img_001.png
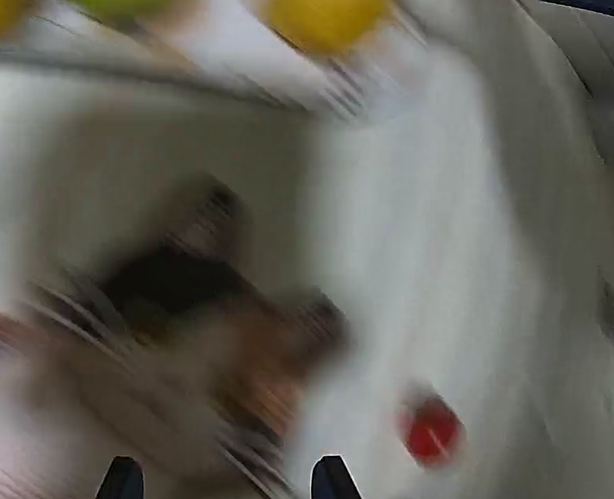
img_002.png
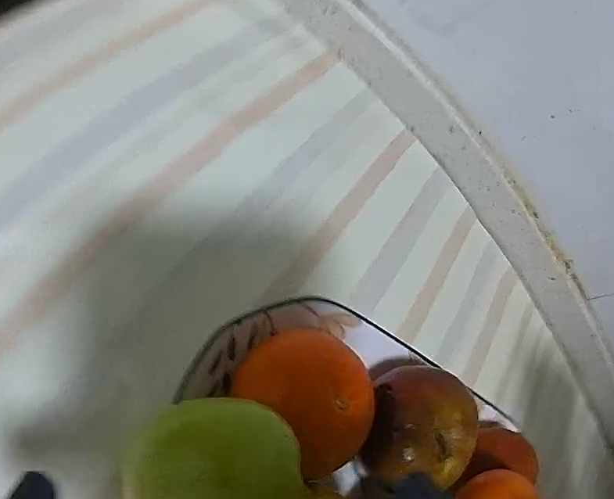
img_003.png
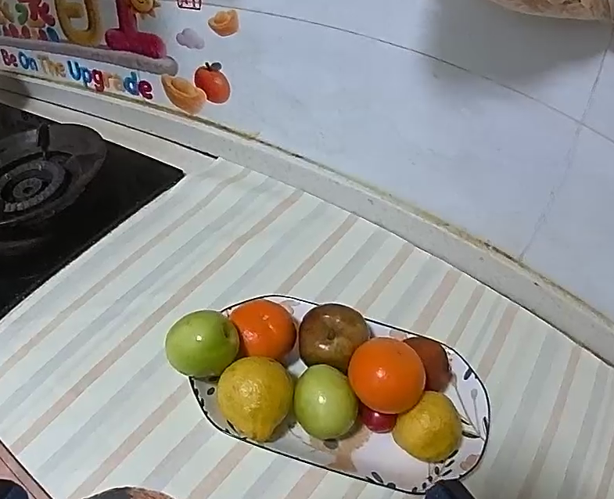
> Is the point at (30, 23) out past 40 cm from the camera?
yes
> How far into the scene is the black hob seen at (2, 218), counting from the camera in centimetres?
around 53.9 cm
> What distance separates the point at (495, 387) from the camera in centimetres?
around 45.2 cm
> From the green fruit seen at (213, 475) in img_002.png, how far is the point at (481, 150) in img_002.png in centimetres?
around 30.8 cm
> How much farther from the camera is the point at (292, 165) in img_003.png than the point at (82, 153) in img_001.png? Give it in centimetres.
46.6 cm
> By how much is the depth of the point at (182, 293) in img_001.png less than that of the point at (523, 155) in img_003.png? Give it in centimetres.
27.5 cm
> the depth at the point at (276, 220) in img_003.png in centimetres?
around 59.7 cm
